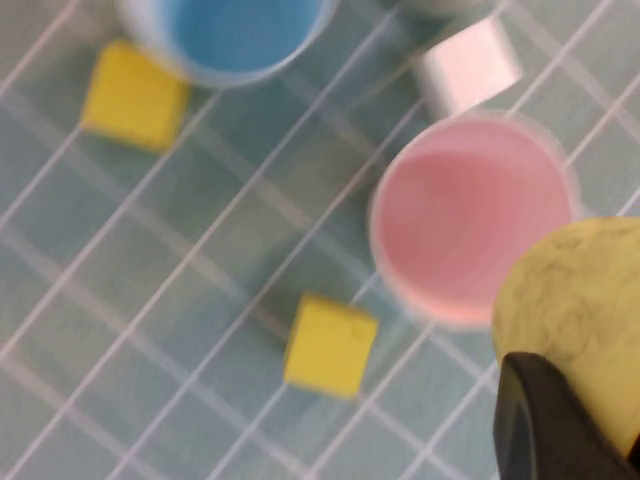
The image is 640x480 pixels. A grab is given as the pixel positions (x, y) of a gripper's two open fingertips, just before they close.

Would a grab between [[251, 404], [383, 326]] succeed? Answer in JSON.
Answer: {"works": false, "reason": "blocked"}

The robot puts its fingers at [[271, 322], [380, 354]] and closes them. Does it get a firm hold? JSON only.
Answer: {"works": false, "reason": "blocked"}

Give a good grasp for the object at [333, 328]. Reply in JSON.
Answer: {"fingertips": [[276, 338], [367, 364]]}

